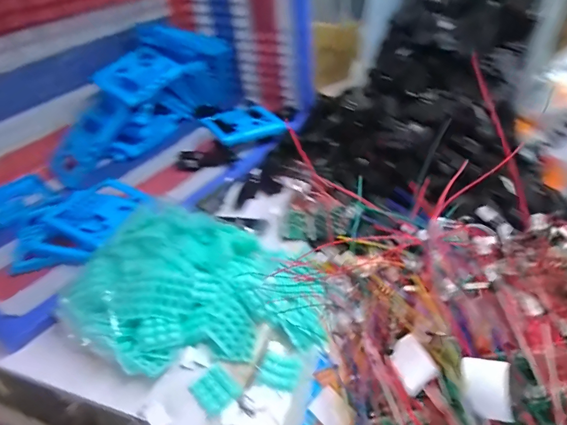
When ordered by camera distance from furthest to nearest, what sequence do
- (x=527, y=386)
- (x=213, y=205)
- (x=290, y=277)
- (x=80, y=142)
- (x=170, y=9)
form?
1. (x=170, y=9)
2. (x=80, y=142)
3. (x=213, y=205)
4. (x=290, y=277)
5. (x=527, y=386)

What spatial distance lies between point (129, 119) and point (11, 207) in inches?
11.68

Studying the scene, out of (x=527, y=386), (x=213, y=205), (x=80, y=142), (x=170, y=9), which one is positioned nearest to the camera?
(x=527, y=386)

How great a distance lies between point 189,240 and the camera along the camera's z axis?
0.615 m

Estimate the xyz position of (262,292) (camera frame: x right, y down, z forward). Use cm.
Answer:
(-3.1, 11.8, 55.8)

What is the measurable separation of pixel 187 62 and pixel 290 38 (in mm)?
270

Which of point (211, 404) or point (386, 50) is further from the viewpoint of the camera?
point (386, 50)

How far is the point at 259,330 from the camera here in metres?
0.543

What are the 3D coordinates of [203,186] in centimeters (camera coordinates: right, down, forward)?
(-17.0, -5.6, 80.8)

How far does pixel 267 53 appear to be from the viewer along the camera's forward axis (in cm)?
99.3

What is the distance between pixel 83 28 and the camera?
2.875ft

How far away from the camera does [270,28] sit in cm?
95.2

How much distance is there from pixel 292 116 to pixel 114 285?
651 mm

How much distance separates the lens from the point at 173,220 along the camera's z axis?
2.082 ft

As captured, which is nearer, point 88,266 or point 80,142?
point 88,266

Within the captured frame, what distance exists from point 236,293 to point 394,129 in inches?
19.78

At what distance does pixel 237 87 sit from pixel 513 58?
694 mm

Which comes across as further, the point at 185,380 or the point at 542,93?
the point at 542,93

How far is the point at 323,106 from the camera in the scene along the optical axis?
918mm

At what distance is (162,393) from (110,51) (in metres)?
0.856

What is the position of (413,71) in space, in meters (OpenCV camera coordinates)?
(0.292, -0.316, 0.853)

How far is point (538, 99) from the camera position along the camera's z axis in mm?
785

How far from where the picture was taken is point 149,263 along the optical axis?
1.850 ft
